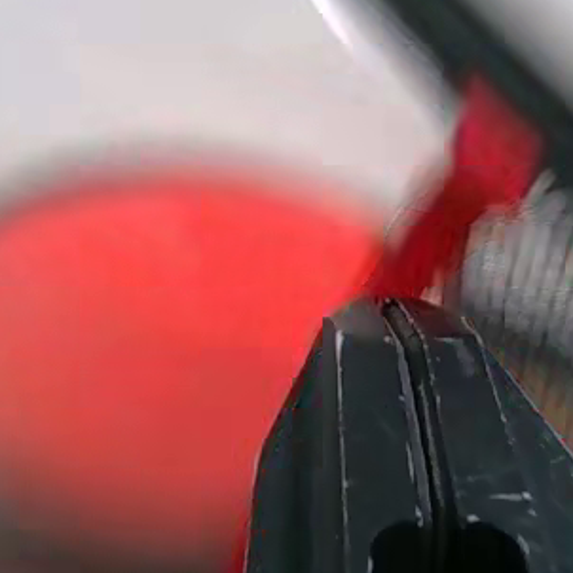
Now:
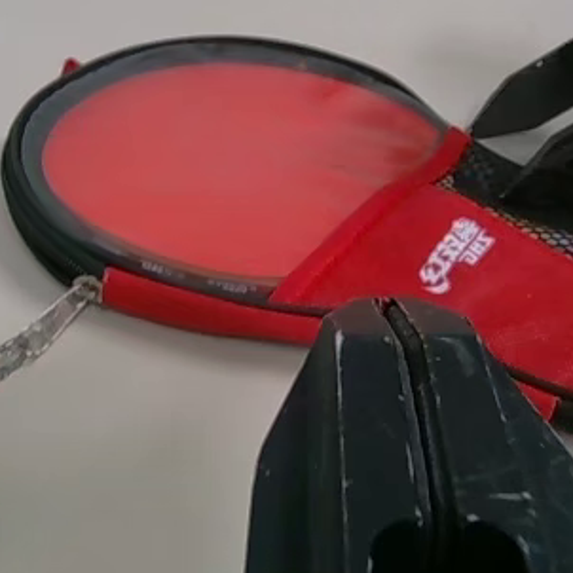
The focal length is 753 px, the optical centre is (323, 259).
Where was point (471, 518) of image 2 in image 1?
on the gripper
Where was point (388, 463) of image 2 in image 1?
on the gripper
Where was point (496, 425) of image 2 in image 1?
on the gripper
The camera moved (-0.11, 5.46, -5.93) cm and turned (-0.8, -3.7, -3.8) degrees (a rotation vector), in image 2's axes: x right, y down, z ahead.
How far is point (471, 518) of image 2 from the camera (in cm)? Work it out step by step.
In image 1: it moves with the camera, so can't triangulate
Depth by eye ≈ 5.9 cm
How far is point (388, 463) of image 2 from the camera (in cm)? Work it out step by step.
In image 1: it moves with the camera, so can't triangulate
Depth by eye ≈ 6.3 cm
